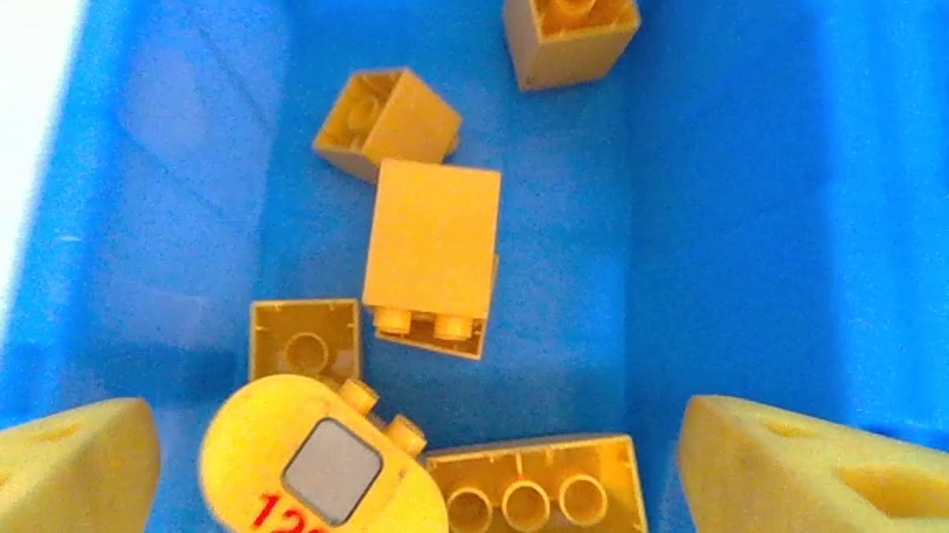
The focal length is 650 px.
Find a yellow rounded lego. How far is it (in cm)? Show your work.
Pixel: (327, 495)
Edge pixels: (200, 478), (431, 478)
Size in the image = 431 − 200 = 231 px
Real size ≈ 5.4 cm
Distance = focal length × real size ÷ size in the image = 650 × 5.4 ÷ 231 = 15.2 cm
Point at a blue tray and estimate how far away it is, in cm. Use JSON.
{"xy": [727, 210], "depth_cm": 15.0}
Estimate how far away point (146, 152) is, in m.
0.136
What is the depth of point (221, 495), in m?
0.148
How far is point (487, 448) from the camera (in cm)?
18.4
